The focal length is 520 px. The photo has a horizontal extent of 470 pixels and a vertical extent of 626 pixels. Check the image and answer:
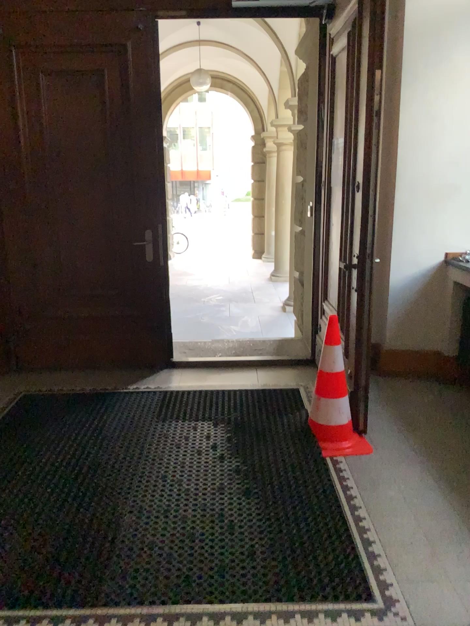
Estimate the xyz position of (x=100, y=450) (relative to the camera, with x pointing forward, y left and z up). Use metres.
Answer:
(2.94, 0.75, -0.81)

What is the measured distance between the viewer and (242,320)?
4.87m

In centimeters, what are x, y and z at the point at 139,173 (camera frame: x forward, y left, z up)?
(389, 70, 99)

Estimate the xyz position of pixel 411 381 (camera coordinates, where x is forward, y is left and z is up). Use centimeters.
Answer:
(392, -133, -57)

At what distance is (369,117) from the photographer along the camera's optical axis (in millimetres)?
2660

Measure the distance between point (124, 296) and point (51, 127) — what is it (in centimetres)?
136

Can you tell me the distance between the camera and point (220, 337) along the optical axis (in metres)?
4.63

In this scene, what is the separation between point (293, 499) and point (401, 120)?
2641mm

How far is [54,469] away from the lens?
2.75 meters

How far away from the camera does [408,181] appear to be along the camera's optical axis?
12.2 feet

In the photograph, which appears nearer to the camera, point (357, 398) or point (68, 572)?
point (68, 572)

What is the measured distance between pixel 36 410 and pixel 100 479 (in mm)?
1031

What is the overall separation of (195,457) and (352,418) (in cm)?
95

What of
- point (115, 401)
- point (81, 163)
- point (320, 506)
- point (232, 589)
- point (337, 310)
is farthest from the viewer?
point (81, 163)

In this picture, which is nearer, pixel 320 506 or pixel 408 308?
pixel 320 506

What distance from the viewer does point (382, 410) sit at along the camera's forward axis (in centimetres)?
339

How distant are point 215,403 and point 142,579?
5.41 ft

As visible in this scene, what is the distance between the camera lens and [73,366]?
422cm

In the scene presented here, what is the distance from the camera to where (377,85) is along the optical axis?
103 inches

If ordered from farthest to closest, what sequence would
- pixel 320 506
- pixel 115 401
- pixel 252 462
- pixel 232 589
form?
pixel 115 401, pixel 252 462, pixel 320 506, pixel 232 589

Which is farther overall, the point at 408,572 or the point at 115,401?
the point at 115,401

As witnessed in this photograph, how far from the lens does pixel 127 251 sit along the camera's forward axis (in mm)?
4035

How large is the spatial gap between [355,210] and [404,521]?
62.0 inches
